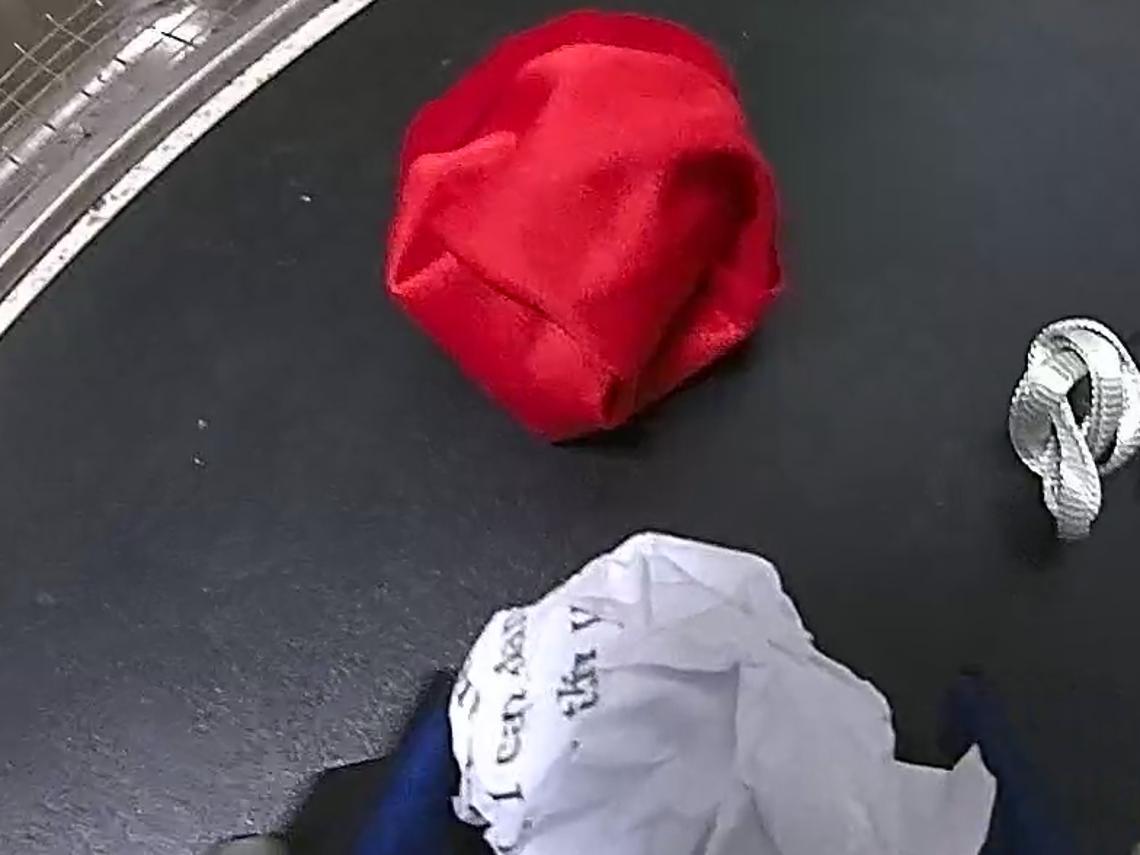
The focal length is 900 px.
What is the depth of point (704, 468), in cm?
15.0
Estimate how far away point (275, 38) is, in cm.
20.5
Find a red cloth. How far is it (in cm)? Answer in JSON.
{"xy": [585, 201], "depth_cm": 11.9}
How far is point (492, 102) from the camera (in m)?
0.130
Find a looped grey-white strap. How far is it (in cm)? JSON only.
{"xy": [1078, 352], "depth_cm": 14.2}
